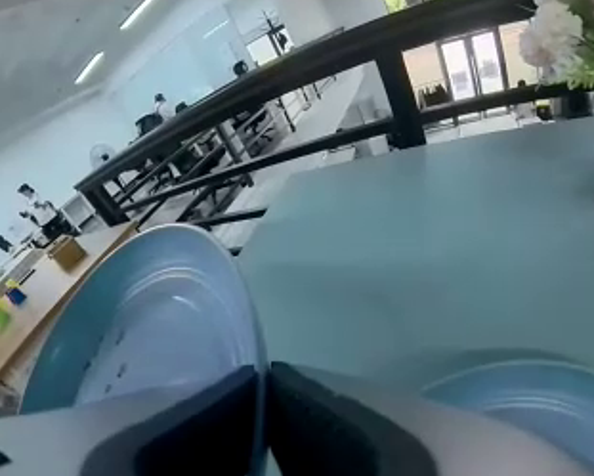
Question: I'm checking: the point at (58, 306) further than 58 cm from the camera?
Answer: yes

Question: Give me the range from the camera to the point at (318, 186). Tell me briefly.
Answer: Around 62.4 cm.

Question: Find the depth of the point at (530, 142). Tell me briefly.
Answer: The point at (530, 142) sits about 43.0 cm away.

